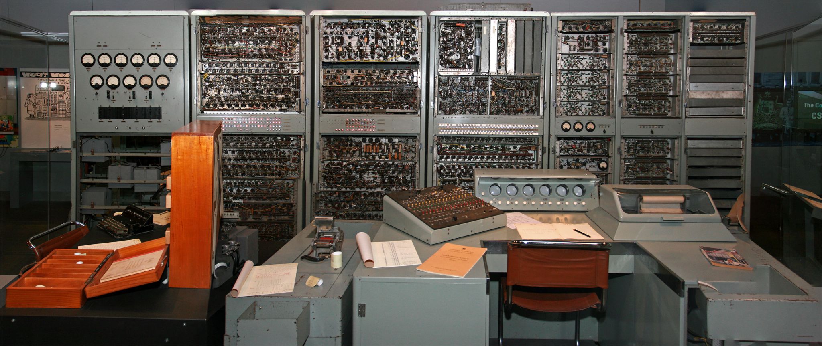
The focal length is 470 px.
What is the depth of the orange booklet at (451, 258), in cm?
199.5
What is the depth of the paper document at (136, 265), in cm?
185.6
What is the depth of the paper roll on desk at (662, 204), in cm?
241.0
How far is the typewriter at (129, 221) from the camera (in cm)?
265.2
